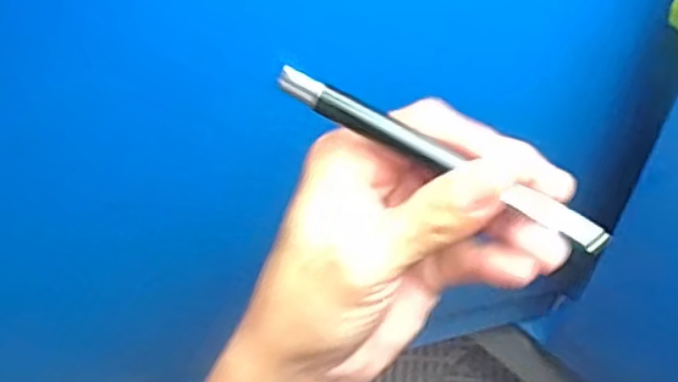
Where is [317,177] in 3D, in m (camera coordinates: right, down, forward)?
(-0.008, -0.005, 0.262)

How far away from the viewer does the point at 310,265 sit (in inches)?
9.65

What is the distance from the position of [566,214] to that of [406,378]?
2.502 ft

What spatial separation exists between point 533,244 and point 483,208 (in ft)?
0.075

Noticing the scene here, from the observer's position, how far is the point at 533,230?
0.237 metres

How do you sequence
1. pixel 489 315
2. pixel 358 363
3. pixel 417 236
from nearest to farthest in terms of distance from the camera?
pixel 417 236, pixel 358 363, pixel 489 315

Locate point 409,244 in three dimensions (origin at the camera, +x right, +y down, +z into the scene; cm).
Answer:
(2.3, 1.7, 23.5)

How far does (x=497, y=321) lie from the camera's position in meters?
0.713

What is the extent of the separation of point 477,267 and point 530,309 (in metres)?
0.493

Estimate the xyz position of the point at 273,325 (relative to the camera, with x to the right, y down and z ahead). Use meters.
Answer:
(-0.023, 0.047, 0.257)

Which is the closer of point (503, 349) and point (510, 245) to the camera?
point (510, 245)

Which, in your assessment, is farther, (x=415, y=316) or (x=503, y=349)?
(x=503, y=349)

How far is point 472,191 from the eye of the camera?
0.744 ft

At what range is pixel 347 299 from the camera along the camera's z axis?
0.784ft

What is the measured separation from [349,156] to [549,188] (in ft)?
0.229

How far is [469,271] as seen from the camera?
0.831 ft

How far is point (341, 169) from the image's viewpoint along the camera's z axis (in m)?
0.259

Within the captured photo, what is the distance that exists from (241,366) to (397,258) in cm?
7.6

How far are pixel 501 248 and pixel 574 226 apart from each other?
0.025 metres

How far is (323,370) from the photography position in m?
0.266

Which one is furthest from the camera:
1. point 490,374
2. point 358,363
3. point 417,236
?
point 490,374

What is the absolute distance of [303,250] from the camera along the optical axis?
249 millimetres
